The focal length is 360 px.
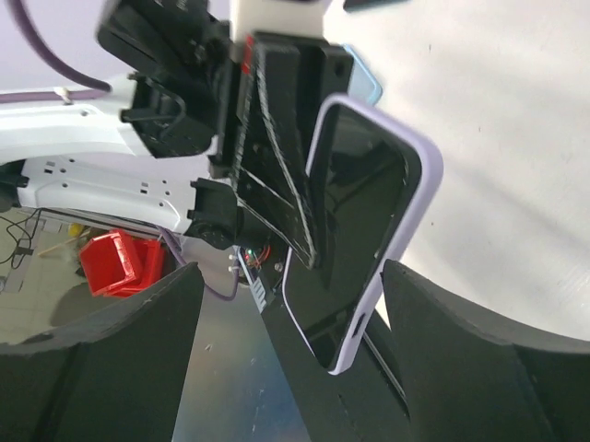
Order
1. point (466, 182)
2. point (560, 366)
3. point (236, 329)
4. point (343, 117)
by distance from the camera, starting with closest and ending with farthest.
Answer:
point (560, 366), point (343, 117), point (466, 182), point (236, 329)

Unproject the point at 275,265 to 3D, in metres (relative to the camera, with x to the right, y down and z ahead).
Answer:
(-0.032, 0.061, 0.552)

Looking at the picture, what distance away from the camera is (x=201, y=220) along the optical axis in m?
0.483

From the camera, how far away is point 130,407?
8.4 centimetres

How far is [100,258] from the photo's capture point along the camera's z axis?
0.817m

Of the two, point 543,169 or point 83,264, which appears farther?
point 83,264

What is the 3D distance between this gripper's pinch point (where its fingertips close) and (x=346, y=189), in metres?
0.050

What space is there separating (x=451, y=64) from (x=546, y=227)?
222 millimetres

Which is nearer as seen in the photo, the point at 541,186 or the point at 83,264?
the point at 541,186

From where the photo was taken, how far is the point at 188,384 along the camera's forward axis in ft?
2.176

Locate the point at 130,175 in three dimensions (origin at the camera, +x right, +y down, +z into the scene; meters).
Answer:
(-0.210, -0.064, 0.453)

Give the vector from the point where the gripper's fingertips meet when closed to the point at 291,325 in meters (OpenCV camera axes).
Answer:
(-0.004, 0.119, 0.343)

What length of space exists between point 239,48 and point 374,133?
0.097 m

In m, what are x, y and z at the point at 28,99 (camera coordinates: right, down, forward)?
(-0.231, -0.109, 0.308)

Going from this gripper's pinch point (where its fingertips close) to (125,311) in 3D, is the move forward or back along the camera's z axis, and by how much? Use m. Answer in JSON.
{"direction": "back", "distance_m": 0.058}

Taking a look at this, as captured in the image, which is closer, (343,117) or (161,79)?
(343,117)

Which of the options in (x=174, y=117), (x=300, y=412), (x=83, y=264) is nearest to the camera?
(x=174, y=117)

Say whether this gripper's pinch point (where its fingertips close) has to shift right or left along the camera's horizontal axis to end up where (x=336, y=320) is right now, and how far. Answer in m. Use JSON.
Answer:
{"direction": "right", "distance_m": 0.023}

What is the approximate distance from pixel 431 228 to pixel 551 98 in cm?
15.7

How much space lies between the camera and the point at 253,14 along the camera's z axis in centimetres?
18.9

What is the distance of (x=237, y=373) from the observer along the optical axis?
22.07 inches

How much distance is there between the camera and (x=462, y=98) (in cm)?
38.7

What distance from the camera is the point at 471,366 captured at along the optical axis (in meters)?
0.075

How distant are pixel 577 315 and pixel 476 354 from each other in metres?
0.261

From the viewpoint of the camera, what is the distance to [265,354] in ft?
1.708

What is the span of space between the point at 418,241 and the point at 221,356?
1.296 ft

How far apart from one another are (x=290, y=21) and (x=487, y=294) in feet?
0.895
